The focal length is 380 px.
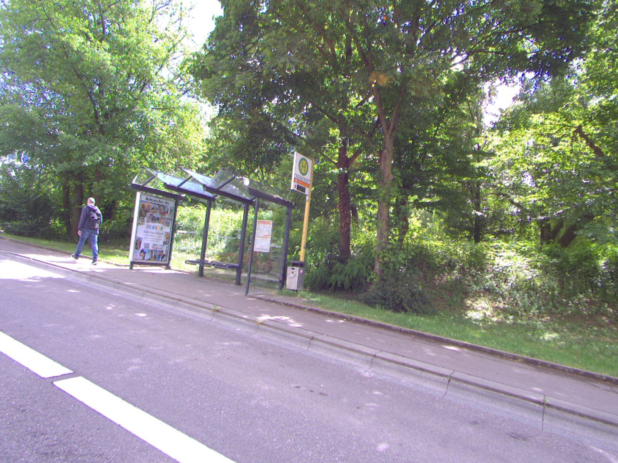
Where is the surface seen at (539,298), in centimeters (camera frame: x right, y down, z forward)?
(657, 182, 1061)

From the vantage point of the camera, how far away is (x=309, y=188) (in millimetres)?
9957

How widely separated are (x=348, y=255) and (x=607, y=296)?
778 cm

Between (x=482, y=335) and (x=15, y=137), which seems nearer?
(x=482, y=335)

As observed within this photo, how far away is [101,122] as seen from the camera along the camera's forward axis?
15.1m

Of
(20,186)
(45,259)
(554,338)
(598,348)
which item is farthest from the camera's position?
(20,186)

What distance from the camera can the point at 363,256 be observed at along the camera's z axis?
1242cm

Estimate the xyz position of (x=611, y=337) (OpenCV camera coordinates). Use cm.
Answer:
(687, 233, 842)

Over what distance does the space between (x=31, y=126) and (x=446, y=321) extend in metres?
14.8

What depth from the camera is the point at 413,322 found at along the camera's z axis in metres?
7.49

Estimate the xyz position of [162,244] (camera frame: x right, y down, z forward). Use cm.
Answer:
(-460, 39, 1213)

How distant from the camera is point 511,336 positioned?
7.81 metres

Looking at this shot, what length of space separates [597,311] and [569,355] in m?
4.55

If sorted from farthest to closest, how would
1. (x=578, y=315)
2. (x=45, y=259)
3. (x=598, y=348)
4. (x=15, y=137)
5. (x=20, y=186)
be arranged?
(x=20, y=186) → (x=15, y=137) → (x=45, y=259) → (x=578, y=315) → (x=598, y=348)

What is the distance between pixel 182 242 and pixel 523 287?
575 inches

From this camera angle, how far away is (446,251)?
14.3 metres

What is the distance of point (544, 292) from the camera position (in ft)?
36.0

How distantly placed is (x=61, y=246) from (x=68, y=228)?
548 centimetres

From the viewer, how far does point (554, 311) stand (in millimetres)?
9887

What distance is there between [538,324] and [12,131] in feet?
56.8

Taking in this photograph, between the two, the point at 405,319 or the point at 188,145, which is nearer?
the point at 405,319

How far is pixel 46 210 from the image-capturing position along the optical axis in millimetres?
19100
